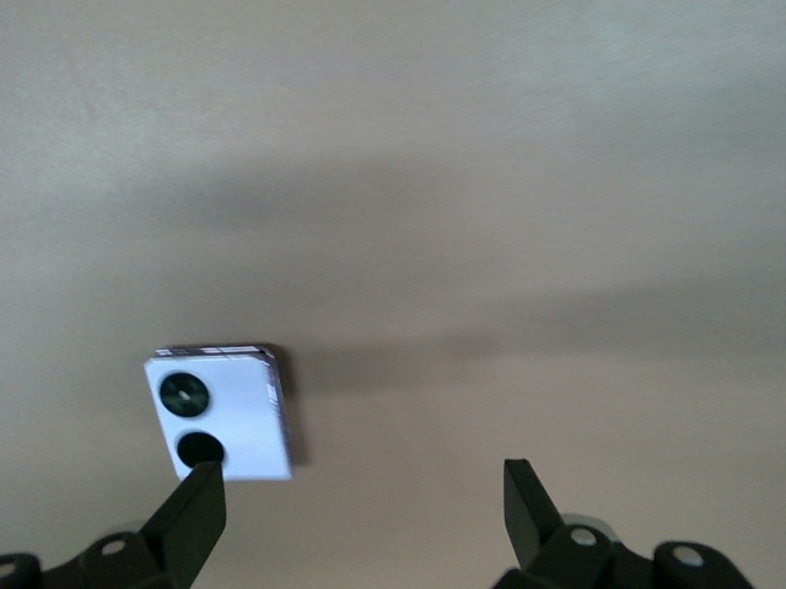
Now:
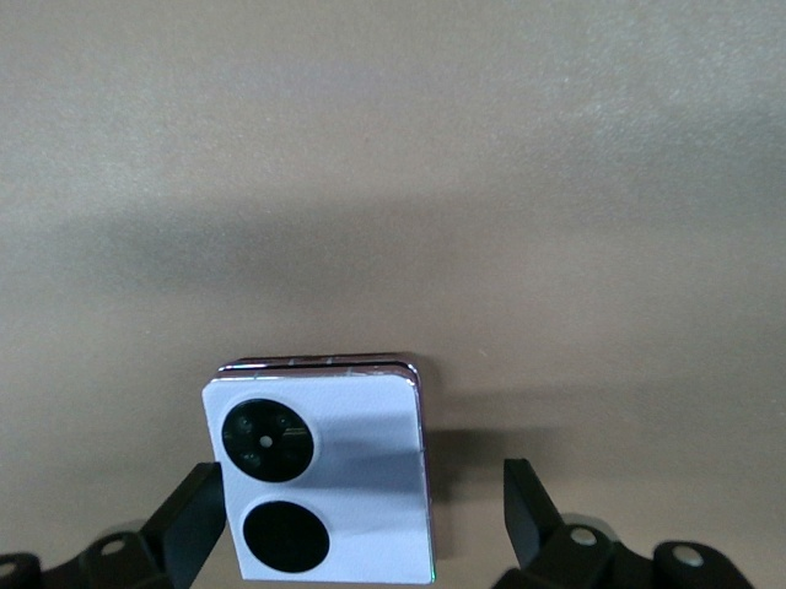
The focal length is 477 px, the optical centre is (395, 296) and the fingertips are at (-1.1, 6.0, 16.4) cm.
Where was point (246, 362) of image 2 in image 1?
[172, 349]
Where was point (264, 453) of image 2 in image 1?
[183, 403]
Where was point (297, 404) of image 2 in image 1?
[201, 374]
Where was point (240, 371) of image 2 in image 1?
[167, 354]
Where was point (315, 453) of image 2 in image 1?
[210, 402]
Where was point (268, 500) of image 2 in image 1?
[187, 429]
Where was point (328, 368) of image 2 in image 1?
[217, 354]
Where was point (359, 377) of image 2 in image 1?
[233, 359]
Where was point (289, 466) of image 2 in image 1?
[196, 409]
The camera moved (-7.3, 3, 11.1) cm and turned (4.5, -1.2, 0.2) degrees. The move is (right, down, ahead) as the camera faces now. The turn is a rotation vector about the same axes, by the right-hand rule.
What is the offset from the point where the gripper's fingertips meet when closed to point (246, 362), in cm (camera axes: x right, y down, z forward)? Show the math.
In image 1: (172, 349)
Lens distortion: small
With the camera's turn undone = (172, 349) rotated by (-4.5, 1.2, -0.2) degrees = (182, 387)
Disparity in x = 182 - 246 = -64 px
Pixels from centre = 182 - 395 = -213 px
Depth = (focal length * move right - pixels from centre * move ahead) / disparity = (477 * (-7.3) - (-213) * 11.1) / (-64) = (-3482.1 - (-2364.3)) / (-64) = -1117.8 / (-64) = 17.5 cm
Right of the camera = (x - centre x) * depth / focal length = (246 - 395) * 17.5 / 477 = -5.5 cm
Down from the camera = (y - centre y) * depth / focal length = (362 - 296) * 17.5 / 477 = 2.4 cm
From the fingertips = (right, down, depth) - fingertips = (-5.5, 2.4, 17.5) - (-1.1, 6.0, 16.4) = (-4.4, -3.6, 1.1) cm
Is that point where the fingertips would close? no
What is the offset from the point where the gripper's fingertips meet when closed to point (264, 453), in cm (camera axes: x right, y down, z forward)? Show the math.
In image 1: (183, 403)
Lens distortion: small
With the camera's turn undone = (183, 403) rotated by (-4.5, 1.2, -0.2) degrees = (191, 443)
Disparity in x = 191 - 264 = -73 px
Pixels from centre = 191 - 395 = -204 px
Depth = (focal length * move right - pixels from centre * move ahead) / disparity = (477 * (-7.3) - (-204) * 11.1) / (-73) = (-3482.1 - (-2264.4)) / (-73) = -1217.7 / (-73) = 16.7 cm
Right of the camera = (x - centre x) * depth / focal length = (264 - 395) * 16.7 / 477 = -4.6 cm
Down from the camera = (y - centre y) * depth / focal length = (453 - 296) * 16.7 / 477 = 5.5 cm
From the fingertips = (right, down, depth) - fingertips = (-4.6, 5.5, 16.7) - (-1.1, 6.0, 16.4) = (-3.5, -0.5, 0.3) cm
Is that point where the fingertips would close? maybe
